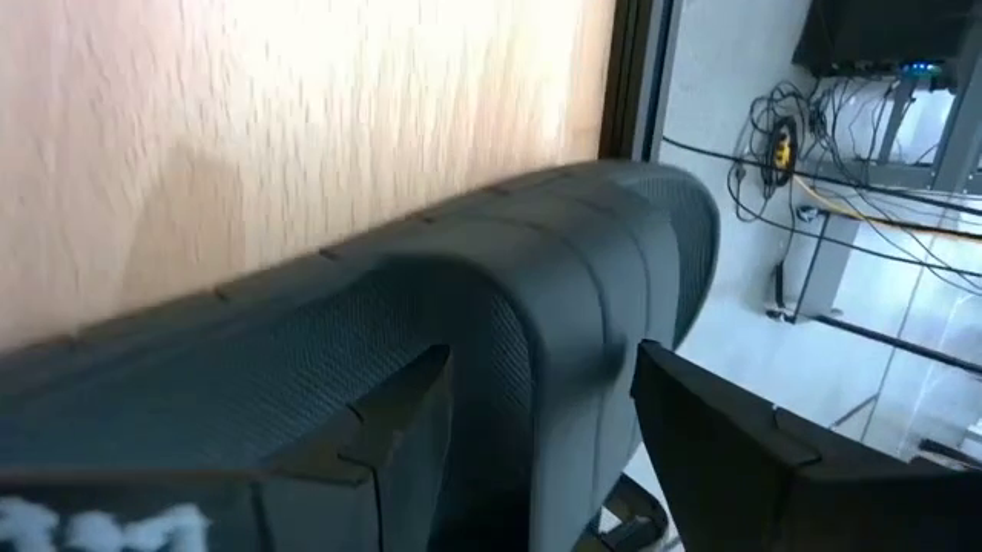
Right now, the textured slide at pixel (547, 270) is 0.8 in from the gripper tips.
